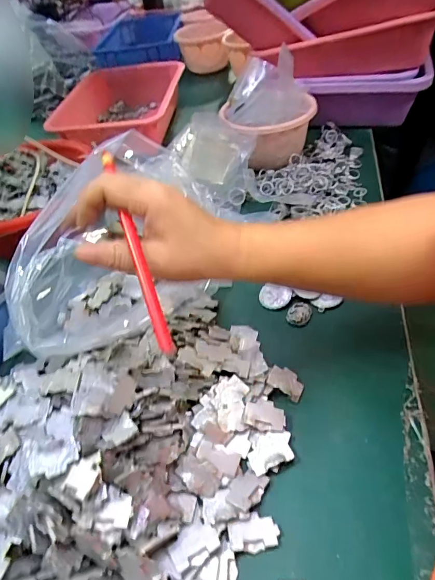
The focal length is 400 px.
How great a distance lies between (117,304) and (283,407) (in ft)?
0.680

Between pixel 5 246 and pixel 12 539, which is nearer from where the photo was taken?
pixel 12 539

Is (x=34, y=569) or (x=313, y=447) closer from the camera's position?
(x=34, y=569)

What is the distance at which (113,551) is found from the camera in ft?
0.910

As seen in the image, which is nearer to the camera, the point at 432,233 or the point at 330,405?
the point at 432,233

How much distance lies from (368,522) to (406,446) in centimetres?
6.9

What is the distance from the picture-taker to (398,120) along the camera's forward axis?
0.639 m

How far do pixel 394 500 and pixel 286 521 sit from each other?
0.084m

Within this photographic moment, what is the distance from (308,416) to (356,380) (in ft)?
0.204

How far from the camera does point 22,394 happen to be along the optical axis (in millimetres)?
353

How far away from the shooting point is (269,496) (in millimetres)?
320

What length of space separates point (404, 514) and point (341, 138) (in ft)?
1.730

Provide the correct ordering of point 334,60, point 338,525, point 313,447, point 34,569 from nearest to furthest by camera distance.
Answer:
point 34,569
point 338,525
point 313,447
point 334,60

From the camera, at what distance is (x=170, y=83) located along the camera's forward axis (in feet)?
2.961

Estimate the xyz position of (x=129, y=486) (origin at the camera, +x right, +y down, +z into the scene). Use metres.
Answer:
(-0.065, 0.146, 0.300)

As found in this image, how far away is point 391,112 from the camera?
62.5cm

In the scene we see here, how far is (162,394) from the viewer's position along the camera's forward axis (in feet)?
1.191

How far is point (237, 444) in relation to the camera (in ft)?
1.150

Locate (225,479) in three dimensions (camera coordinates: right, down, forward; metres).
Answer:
(0.007, 0.155, 0.331)

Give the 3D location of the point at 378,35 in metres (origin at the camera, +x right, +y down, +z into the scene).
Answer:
(0.215, -0.341, 0.542)

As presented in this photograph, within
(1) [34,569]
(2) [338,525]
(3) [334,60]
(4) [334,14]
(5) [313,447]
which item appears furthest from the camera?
(3) [334,60]

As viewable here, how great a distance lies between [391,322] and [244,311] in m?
0.155

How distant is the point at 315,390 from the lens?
383 mm
